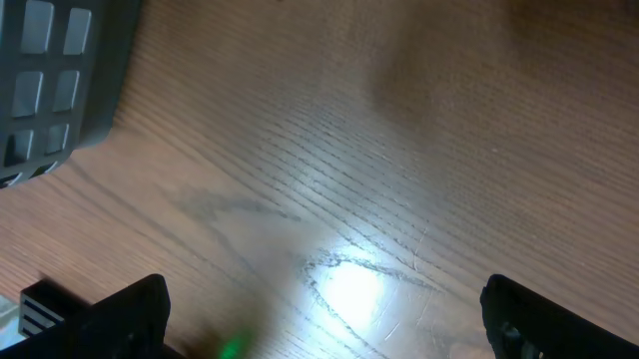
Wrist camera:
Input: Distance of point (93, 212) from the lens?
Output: 28 cm
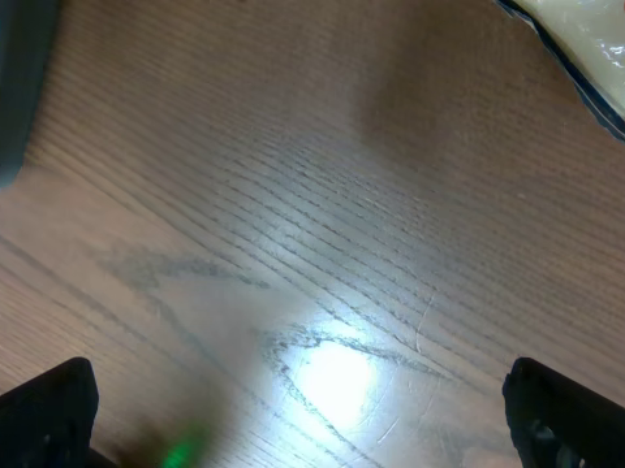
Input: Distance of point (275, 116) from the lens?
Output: 20 cm
